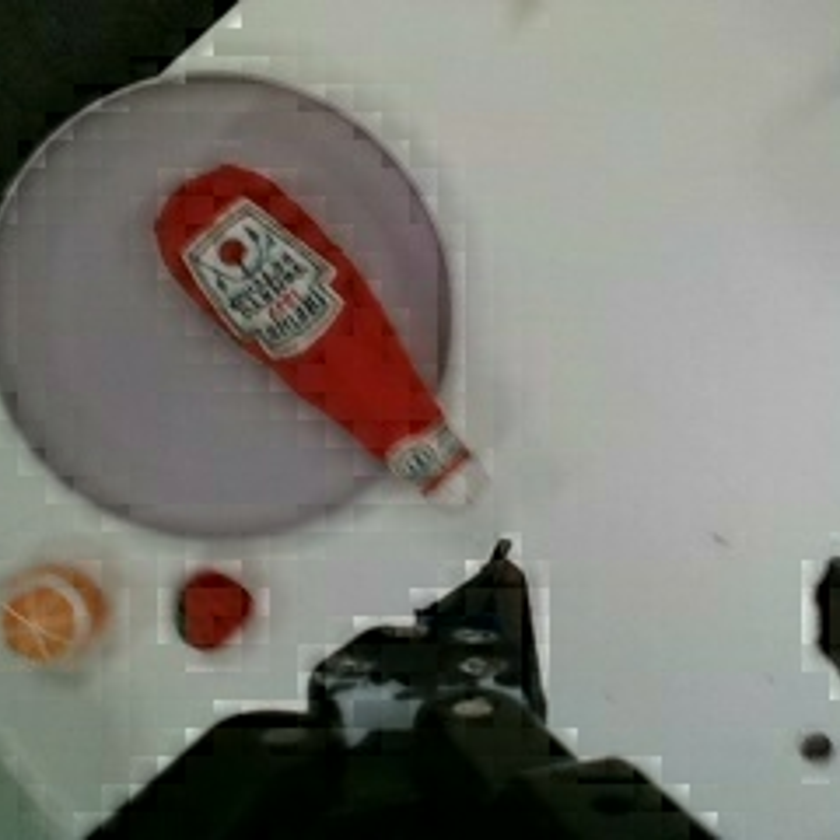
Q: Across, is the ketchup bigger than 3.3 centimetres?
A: Yes.
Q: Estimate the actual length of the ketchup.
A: Looks like 21.0 centimetres.
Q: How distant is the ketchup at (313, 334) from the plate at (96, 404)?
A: About 12.8 centimetres apart.
